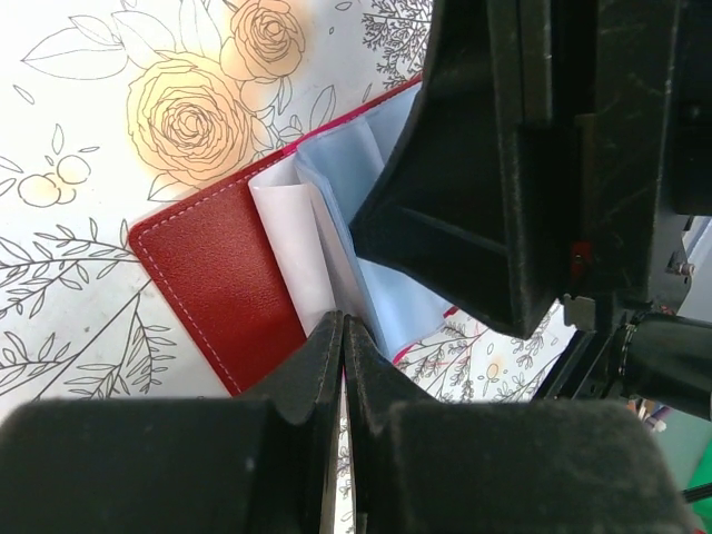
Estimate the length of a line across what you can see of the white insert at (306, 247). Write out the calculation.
True size ≈ 2.4 cm
Opposite edges: (276, 260), (338, 235)
Apparent size = sqrt((338 - 276)^2 + (260 - 235)^2) = 67 px
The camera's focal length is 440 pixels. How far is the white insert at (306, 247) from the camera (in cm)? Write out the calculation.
Distance from the camera = focal length * true size / apparent size = 440 * 2.4 / 67 = 15.8 cm
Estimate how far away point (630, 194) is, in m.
0.08
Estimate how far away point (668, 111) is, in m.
0.07
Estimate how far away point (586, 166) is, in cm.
8.5
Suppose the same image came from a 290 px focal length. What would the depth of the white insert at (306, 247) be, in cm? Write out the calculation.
Distance from the camera = focal length * true size / apparent size = 290 * 2.4 / 67 = 10.4 cm
